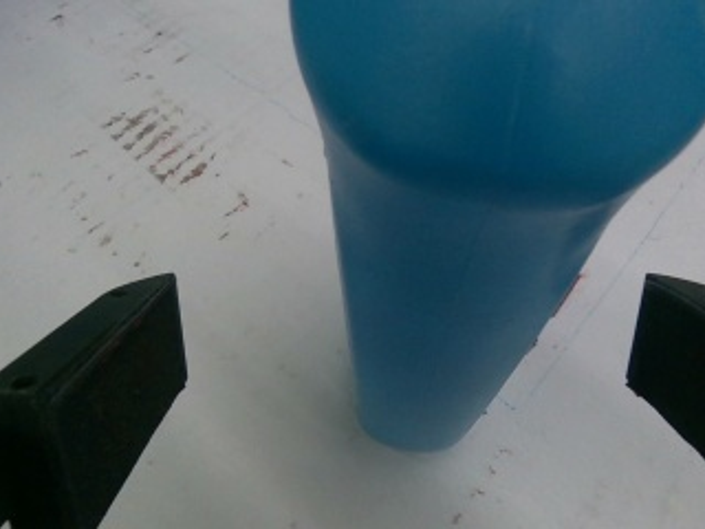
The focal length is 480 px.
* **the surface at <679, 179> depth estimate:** 237mm
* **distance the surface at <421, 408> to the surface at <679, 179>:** 203mm
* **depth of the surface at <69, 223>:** 237mm
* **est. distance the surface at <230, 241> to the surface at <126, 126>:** 103mm
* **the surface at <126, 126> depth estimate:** 269mm
